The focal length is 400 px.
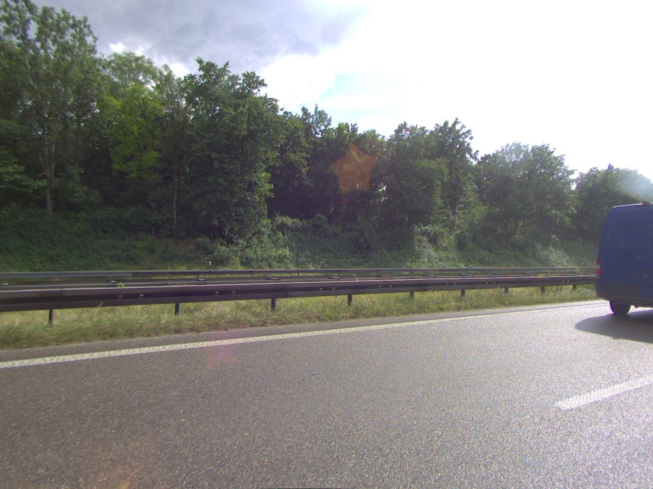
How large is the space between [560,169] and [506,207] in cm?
1417

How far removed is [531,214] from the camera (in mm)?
66178

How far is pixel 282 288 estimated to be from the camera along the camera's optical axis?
8326mm

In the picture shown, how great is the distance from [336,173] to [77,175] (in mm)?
28895

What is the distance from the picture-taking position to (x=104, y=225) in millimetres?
31017

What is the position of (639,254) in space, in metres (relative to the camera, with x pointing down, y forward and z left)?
(0.19, 8.81, -6.57)

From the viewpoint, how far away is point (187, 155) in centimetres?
3366

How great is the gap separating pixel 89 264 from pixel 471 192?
227 feet

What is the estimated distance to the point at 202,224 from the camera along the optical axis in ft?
117

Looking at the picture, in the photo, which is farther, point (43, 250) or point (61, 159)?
point (61, 159)

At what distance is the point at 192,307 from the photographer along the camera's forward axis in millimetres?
7809

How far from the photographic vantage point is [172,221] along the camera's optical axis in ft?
111

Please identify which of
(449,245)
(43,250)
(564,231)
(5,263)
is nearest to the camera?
(5,263)

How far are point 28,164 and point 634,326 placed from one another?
39.0 meters

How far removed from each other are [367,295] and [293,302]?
244 cm

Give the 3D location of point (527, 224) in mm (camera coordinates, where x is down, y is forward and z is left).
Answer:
(-3160, 69425, -33753)

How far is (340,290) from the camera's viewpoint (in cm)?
901

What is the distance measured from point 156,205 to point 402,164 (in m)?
26.7

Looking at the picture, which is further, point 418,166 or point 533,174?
point 533,174

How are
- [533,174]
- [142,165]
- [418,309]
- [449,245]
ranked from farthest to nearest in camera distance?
1. [533,174]
2. [449,245]
3. [142,165]
4. [418,309]

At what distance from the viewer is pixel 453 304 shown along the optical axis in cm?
1039

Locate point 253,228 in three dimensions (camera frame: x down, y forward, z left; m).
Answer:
(-1.38, 36.89, 6.76)

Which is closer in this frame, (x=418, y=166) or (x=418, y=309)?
(x=418, y=309)
